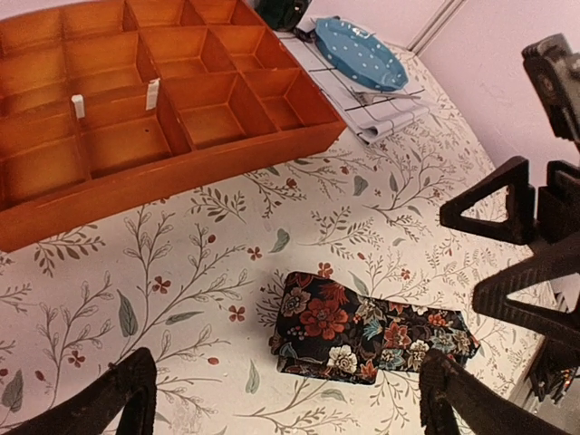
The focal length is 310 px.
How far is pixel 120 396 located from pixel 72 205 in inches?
6.26

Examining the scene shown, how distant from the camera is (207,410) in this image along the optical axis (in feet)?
0.615

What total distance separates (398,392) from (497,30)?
0.772 metres

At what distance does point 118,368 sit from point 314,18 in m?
0.621

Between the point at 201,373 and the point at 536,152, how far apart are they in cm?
75.1

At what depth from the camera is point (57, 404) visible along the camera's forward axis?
0.144 meters

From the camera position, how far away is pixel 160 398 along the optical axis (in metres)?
0.179

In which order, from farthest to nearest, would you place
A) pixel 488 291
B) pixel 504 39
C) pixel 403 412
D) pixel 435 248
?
pixel 504 39
pixel 435 248
pixel 403 412
pixel 488 291

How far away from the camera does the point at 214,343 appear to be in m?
0.214

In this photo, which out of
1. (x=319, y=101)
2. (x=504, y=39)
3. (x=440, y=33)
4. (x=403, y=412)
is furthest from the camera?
(x=440, y=33)

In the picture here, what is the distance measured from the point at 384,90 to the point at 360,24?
25.1cm

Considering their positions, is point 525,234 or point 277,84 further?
point 277,84

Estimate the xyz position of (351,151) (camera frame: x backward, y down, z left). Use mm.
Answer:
(-376, -77, -80)

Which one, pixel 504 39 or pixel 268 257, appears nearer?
pixel 268 257

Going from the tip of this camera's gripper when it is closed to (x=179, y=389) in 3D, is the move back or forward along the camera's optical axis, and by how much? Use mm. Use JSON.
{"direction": "forward", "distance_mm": 94}

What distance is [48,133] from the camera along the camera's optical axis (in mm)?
208

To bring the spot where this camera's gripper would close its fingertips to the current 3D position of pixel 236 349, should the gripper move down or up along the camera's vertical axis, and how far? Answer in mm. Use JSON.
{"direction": "down", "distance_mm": 52}

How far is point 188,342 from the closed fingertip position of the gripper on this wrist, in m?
0.141

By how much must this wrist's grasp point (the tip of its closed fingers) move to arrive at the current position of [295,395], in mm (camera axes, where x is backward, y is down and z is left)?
(-124, 94, -7)

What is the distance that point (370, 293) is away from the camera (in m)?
0.291

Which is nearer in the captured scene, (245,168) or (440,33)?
(245,168)

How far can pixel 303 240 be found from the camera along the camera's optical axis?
0.287 meters

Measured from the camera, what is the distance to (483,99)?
61.4 cm

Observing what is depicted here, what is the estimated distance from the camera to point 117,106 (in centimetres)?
23.6

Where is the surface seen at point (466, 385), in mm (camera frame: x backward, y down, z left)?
(-65, 47, -49)

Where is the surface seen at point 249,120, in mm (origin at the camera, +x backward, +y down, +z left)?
(-299, -93, 37)

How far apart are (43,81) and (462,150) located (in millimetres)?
668
